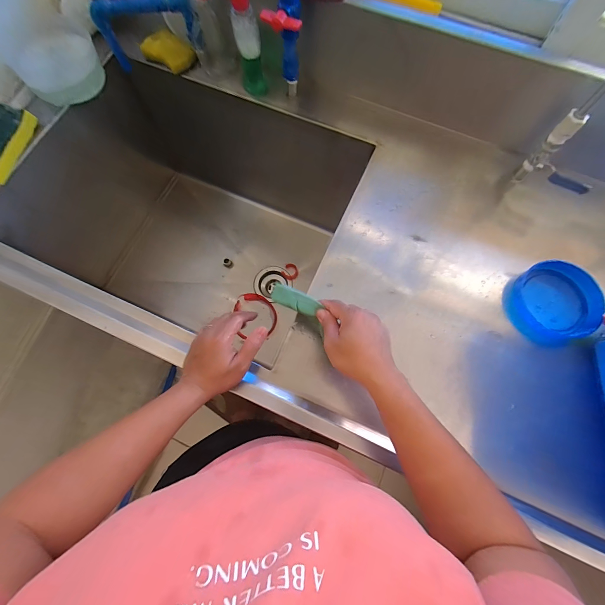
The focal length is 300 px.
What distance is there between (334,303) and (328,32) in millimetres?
492

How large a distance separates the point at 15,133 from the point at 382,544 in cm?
82.2

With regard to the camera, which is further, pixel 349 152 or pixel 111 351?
pixel 111 351

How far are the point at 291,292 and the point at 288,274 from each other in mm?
512

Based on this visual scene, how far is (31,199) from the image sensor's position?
24.96 inches

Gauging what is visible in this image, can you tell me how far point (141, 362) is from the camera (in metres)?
1.218

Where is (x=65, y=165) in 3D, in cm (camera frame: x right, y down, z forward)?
(-53.7, -31.2, 68.8)

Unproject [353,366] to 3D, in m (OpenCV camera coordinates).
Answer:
(0.058, 0.072, 0.342)

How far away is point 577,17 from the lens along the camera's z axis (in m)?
0.421

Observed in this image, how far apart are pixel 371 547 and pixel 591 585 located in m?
0.715

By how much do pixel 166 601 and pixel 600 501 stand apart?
21.78 inches

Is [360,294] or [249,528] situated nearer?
[249,528]

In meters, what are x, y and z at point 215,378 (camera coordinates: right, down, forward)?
(-0.116, 0.101, 0.404)

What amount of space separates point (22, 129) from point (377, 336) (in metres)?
0.734

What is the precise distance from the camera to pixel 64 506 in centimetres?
27.6

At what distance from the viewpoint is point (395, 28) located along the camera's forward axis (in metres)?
0.479

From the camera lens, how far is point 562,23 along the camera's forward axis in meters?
0.436

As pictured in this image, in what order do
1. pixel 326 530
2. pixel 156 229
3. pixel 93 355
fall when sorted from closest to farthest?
pixel 326 530
pixel 156 229
pixel 93 355

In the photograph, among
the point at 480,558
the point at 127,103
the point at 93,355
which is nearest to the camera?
the point at 480,558

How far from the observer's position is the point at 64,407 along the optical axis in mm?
1074

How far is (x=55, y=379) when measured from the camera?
98.6cm

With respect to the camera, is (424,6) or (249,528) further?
(424,6)

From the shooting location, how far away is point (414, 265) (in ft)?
1.670
